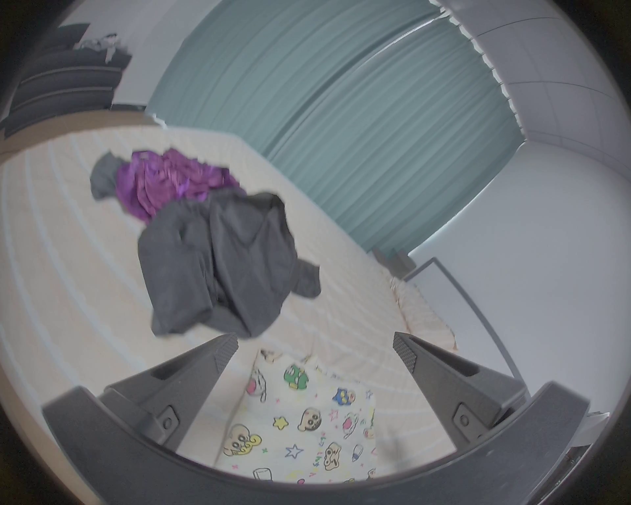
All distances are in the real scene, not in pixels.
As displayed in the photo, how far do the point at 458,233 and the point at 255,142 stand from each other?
2.102 m

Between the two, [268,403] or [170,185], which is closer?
[268,403]

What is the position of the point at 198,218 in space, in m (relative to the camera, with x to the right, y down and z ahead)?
(-0.210, -0.062, 0.267)

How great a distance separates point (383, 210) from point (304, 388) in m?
1.632

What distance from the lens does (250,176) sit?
2.376 feet

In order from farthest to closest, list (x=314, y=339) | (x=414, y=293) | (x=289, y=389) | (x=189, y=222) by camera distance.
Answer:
(x=414, y=293) → (x=314, y=339) → (x=189, y=222) → (x=289, y=389)

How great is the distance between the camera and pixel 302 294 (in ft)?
1.479

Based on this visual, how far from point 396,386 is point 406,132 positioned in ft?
5.725

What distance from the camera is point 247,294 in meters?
0.262

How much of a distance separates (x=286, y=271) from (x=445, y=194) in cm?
187.3

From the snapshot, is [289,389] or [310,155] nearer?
[289,389]

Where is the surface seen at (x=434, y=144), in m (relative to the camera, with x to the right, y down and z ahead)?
(1.090, -0.995, 1.194)

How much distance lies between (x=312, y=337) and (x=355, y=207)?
1.402 m

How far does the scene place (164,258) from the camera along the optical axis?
17.8cm

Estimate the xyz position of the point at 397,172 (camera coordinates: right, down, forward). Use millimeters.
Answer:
(748, -731, 1376)

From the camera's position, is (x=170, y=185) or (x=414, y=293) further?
(x=414, y=293)

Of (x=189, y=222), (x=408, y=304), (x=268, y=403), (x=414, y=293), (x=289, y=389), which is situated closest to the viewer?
(x=268, y=403)

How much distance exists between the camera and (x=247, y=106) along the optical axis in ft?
3.622

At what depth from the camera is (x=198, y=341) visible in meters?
0.205

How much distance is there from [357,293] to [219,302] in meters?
0.604

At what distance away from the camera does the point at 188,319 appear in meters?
0.166

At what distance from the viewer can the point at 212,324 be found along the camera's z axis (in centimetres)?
22.8

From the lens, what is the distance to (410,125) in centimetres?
113.8
